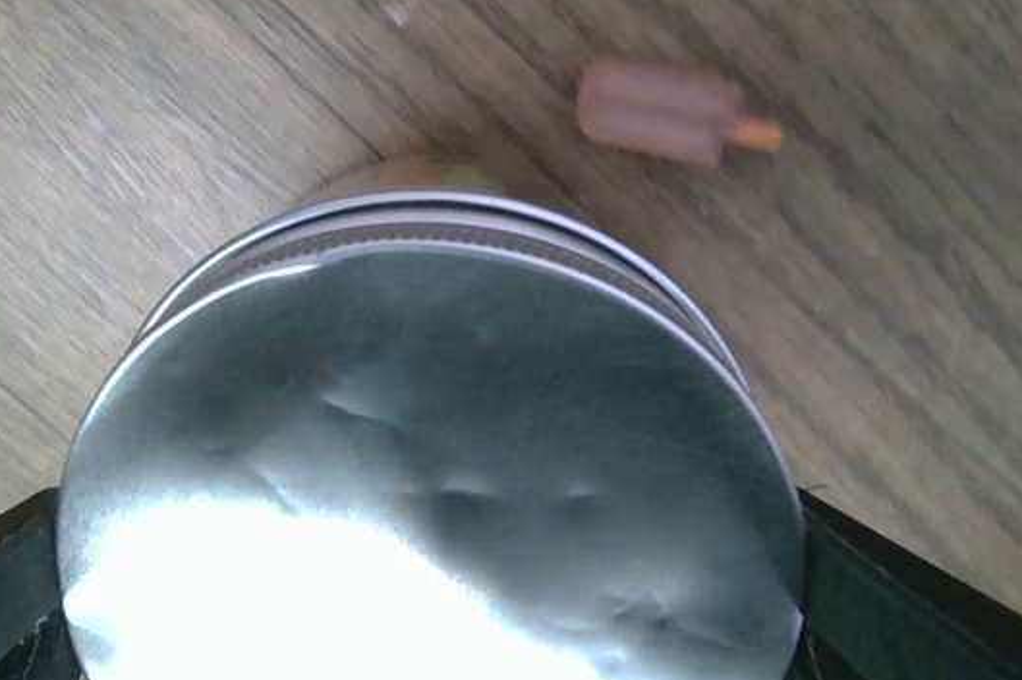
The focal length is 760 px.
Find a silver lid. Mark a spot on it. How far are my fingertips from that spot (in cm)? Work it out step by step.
Where the fingertips would meet: pixel (418, 533), depth ~ 9.5 cm
Silver lid: pixel (429, 472), depth ~ 7.6 cm
Forward = object depth - fingertip depth = 7.6 - 9.5 = -1.9 cm
Right of the fingertips ~ 0.1 cm
Down from the fingertips ~ -1.3 cm
Total distance = sqrt(forward**2 + right**2 + down**2) = sqrt((-1.9)**2 + 0.1**2 + (-1.3)**2) = 2.3 cm
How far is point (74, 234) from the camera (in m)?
0.15
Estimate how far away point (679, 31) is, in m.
0.13
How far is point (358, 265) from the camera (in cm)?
7.0
